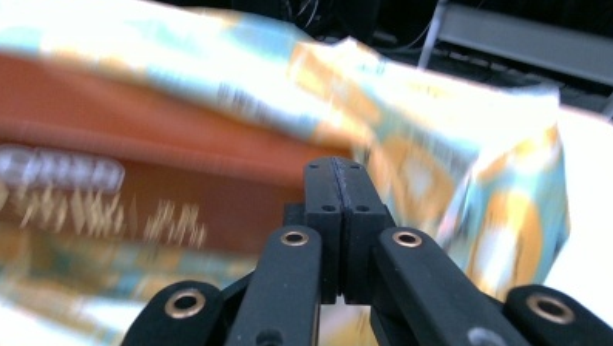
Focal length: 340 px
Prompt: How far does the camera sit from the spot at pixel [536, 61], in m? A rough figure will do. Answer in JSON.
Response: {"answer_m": 1.4}

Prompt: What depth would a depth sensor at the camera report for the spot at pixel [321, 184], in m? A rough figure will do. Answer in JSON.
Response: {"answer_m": 0.1}

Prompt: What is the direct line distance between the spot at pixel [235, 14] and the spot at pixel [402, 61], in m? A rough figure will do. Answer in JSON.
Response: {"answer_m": 0.9}

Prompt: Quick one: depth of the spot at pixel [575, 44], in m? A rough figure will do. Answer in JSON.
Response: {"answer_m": 1.3}

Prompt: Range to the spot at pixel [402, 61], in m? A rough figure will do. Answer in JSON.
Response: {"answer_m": 1.8}

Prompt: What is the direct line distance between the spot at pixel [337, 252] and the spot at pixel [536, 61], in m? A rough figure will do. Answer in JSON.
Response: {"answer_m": 1.7}

